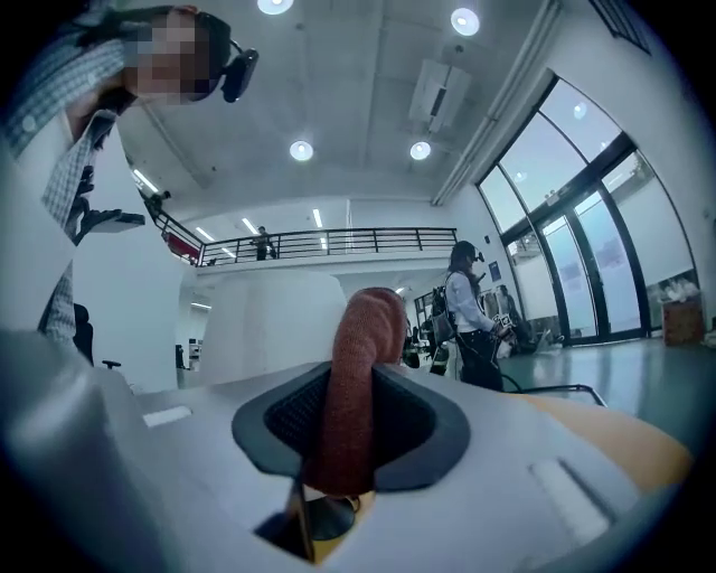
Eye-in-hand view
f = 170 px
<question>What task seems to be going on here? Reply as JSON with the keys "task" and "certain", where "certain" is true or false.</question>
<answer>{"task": "holding a soft, curved object in a gripper", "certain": false}</answer>
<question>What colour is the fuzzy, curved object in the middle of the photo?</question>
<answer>Reddish brown</answer>
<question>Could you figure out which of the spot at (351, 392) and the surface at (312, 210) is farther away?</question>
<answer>The surface at (312, 210).</answer>
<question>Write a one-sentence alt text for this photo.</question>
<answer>Fisheye view from a gripper holding a fuzzy, curved object in a bright, high-ceilinged room with people wearing headsets and a railed balcony behind.</answer>
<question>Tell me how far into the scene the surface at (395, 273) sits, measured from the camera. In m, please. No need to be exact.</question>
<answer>4.3 meters.</answer>
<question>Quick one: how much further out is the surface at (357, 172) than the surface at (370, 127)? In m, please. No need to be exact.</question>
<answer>1.2 meters.</answer>
